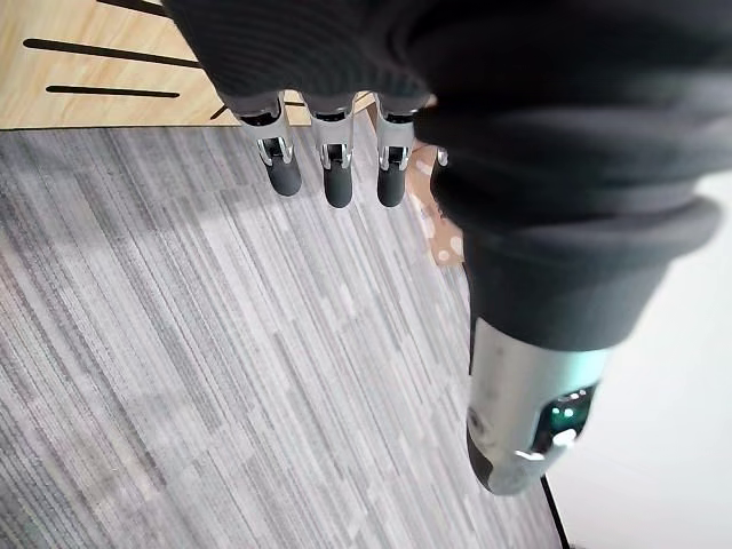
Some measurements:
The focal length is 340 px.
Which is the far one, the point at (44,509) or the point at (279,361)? the point at (279,361)
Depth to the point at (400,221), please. 53.9 inches
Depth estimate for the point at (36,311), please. 20.0 inches
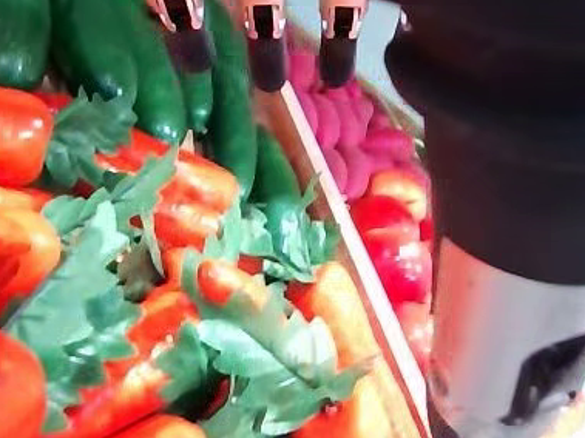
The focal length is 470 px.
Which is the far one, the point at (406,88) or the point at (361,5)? the point at (361,5)
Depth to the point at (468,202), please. 2.5 inches
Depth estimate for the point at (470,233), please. 2.6 inches
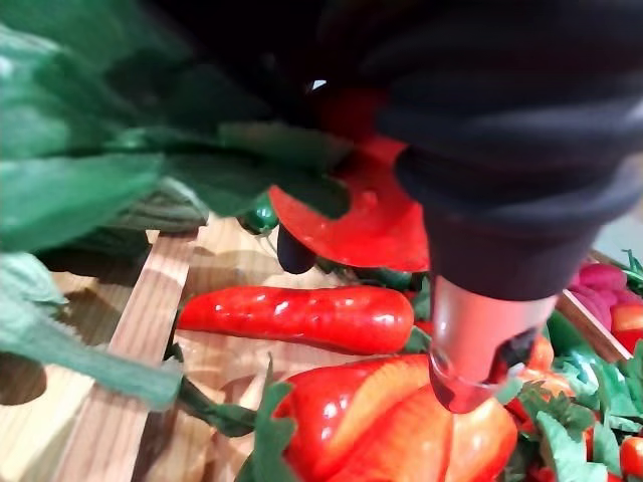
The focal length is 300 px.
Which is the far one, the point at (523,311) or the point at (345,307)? the point at (345,307)
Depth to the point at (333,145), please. 3.0 inches
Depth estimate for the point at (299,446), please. 4.3 inches
